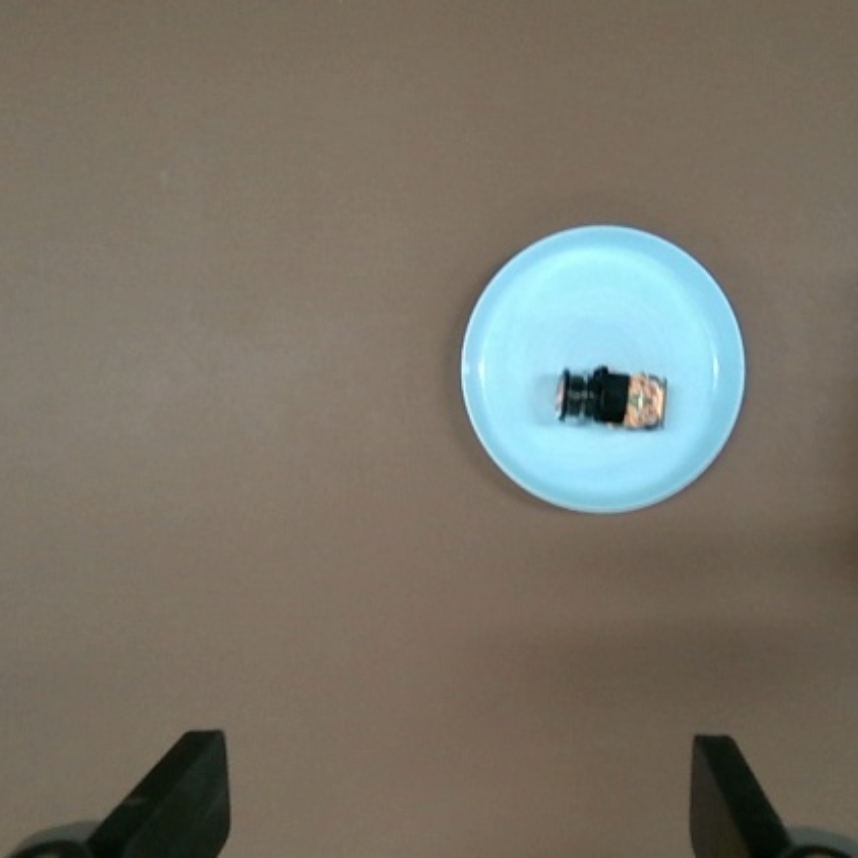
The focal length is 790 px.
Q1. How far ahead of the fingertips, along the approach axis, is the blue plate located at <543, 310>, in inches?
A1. 14.8

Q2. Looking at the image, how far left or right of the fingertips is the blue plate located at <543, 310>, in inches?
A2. right by 1.3

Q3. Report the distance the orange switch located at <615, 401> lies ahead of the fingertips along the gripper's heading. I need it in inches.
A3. 13.7

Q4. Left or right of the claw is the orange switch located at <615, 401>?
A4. right

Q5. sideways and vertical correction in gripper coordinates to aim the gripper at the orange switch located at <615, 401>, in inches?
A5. right by 3.0, up by 3.2

